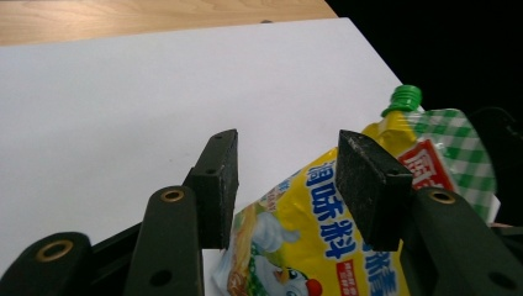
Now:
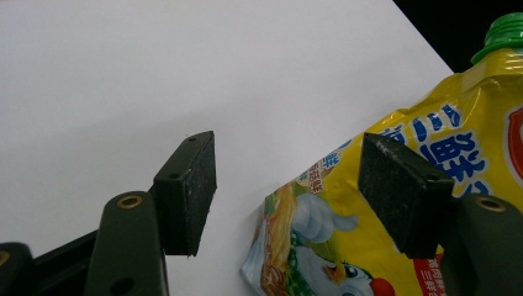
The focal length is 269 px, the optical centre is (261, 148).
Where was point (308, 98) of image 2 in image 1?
[281, 126]
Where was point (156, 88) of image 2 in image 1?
[145, 118]
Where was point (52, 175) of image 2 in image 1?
[54, 194]
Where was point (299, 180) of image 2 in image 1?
[260, 201]
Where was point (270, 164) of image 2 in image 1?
[243, 185]
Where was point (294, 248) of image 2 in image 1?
[253, 257]
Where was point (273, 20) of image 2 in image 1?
[252, 56]
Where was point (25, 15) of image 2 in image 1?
[36, 56]
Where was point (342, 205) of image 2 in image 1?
[289, 222]
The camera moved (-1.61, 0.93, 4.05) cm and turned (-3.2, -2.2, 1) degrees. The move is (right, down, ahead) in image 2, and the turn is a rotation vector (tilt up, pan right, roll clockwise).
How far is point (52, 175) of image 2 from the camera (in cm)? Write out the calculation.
In image 1: (54, 194)
Lens distortion: small
Corrected for the turn = (54, 194) rotated by (3.2, 2.2, -1) degrees = (72, 181)
Disparity in x = 72 - 52 = 20 px
Pixels from centre = 72 - 261 = -189 px
Depth = (focal length * move right - pixels from centre * move ahead) / disparity = (269 * (-1.61) - (-189) * 4.05) / 20 = (-433.09 - (-765.45)) / 20 = 332.36 / 20 = 16.6 cm
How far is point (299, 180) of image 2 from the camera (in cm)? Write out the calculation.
In image 1: (260, 201)
Lens distortion: small
Corrected for the turn = (260, 201) rotated by (3.2, 2.2, -1) degrees = (271, 185)
Disparity in x = 271 - 299 = -28 px
Pixels from centre = 271 - 261 = 10 px
Depth = (focal length * move right - pixels from centre * move ahead) / disparity = (269 * (-1.61) - 10 * 4.05) / (-28) = (-433.09 - 40.5) / (-28) = -473.59 / (-28) = 16.9 cm
